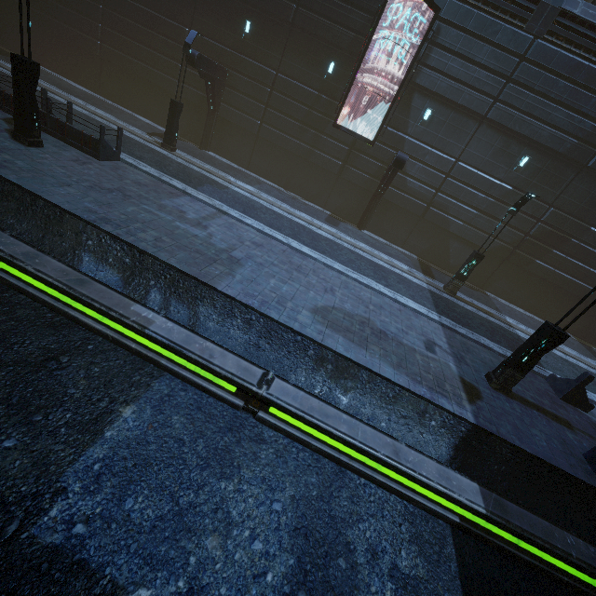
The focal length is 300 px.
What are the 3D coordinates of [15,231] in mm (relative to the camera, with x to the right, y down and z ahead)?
(-7261, -1711, 7656)

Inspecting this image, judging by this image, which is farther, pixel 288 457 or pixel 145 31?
pixel 145 31

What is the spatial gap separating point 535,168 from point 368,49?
1138 cm

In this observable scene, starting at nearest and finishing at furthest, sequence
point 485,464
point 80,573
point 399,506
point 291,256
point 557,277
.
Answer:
1. point 80,573
2. point 399,506
3. point 485,464
4. point 291,256
5. point 557,277

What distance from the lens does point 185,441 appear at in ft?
17.6

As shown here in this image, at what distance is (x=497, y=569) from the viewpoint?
578 cm

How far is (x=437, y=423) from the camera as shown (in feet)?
24.6

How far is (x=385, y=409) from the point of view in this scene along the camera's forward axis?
747cm

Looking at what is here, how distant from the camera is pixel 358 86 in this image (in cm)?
1734

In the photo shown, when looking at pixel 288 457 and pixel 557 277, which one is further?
pixel 557 277

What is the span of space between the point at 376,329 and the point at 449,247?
13446mm

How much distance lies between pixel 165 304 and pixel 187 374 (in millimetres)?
2198

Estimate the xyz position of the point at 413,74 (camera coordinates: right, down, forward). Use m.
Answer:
(6.29, -12.25, 16.30)

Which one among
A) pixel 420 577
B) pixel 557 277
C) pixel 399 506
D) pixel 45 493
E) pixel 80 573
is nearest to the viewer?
pixel 80 573

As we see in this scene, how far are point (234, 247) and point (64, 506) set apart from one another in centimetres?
762

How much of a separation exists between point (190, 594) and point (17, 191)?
994cm

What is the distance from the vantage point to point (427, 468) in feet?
20.2

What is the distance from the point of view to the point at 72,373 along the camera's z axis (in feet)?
18.2

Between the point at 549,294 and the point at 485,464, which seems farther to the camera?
the point at 549,294

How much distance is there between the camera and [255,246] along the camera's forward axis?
427 inches

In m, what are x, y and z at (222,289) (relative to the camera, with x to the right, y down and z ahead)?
(-1.98, -0.23, 7.77)

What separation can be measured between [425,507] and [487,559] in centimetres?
143

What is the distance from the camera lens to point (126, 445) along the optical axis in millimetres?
4938
